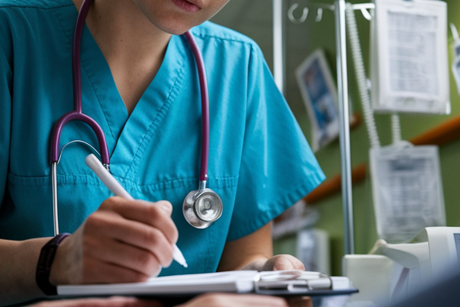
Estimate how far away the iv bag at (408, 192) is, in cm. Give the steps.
Opposite edges: (403, 141), (403, 242)
Actual span ~ 27.7 cm
Span in the image = 242 - 141 = 101 px
Focal length ~ 690 px
Distance = focal length * actual span / span in the image = 690 * 27.7 / 101 = 189.2 cm
